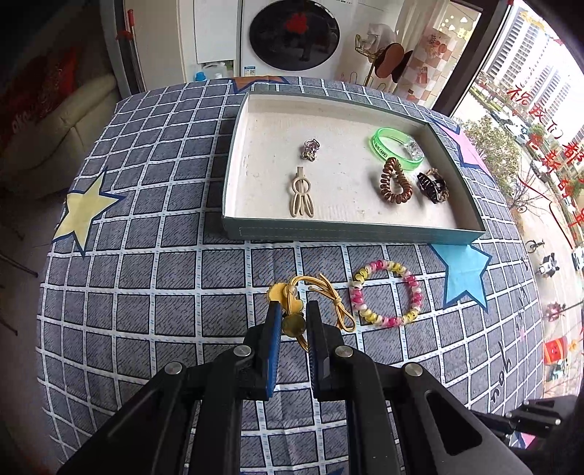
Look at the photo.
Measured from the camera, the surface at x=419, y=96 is 770 millimetres away.
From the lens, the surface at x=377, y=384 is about 59 millimetres away.
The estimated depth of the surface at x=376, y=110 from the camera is 274 millimetres.
